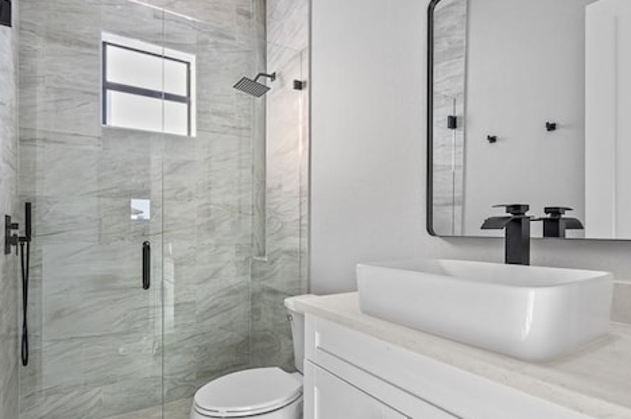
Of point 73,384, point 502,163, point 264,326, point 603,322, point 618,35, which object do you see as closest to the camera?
point 603,322

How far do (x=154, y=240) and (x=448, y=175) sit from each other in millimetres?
1470

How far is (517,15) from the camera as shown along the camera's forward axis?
1252mm

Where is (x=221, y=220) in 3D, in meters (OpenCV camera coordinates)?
(-0.55, 0.07, 2.28)

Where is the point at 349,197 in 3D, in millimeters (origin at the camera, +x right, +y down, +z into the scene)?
(151, -52, 1849)

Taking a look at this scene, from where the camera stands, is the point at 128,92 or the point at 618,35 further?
the point at 128,92

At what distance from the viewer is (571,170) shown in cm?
110

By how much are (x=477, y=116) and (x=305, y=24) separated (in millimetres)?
1288

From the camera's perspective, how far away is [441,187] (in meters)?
1.42

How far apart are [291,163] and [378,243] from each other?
82 cm

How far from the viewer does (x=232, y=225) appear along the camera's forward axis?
231 centimetres

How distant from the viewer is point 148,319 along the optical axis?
2015mm

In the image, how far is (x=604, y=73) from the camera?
105cm

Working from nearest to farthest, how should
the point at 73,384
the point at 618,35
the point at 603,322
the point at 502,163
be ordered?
the point at 603,322
the point at 618,35
the point at 502,163
the point at 73,384

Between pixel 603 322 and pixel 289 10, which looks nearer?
pixel 603 322

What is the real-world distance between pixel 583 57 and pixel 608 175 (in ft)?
1.02

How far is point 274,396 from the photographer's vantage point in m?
1.55

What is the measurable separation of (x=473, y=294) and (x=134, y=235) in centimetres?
173

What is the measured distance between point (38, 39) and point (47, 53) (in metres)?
0.07

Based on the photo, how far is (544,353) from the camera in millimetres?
685

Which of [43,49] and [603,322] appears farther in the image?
[43,49]

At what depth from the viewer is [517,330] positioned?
688mm

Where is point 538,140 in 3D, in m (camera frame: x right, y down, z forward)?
(0.62, -0.19, 1.18)
